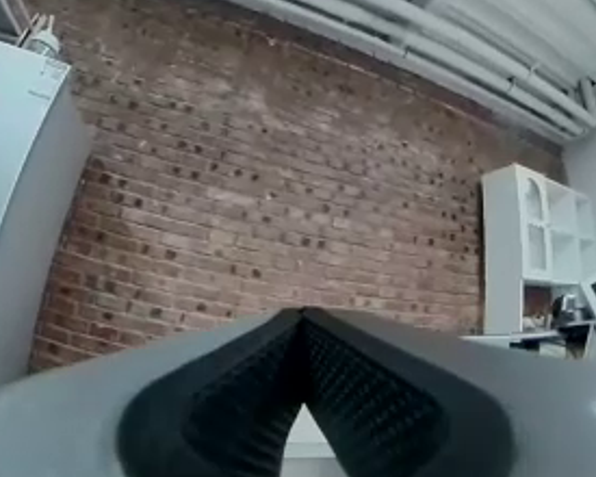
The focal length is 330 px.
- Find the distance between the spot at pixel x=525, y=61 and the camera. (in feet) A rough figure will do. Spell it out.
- seven feet
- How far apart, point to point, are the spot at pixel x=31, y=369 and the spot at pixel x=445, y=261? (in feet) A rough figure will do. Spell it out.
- seven feet
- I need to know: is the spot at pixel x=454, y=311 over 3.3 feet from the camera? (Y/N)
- Y
